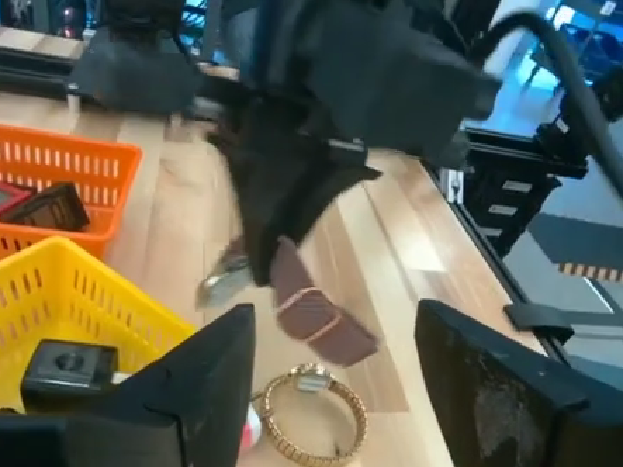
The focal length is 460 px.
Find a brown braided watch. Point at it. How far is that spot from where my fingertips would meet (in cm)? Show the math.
Where the fingertips would meet: pixel (342, 323), depth ≈ 11.0 cm
Brown braided watch: pixel (314, 380), depth ≈ 28.0 cm
Ahead = object depth − fingertip depth = 28.0 − 11.0 = 17.0 cm
Right of the fingertips ≈ -0.1 cm
Down from the fingertips ≈ 6.5 cm
Total distance = √(ahead² + right² + down²) = √(17.0² + (-0.1)² + 6.5²) = 18.2 cm
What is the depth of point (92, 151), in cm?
34.6
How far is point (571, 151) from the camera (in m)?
0.648
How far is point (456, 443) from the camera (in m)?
0.086
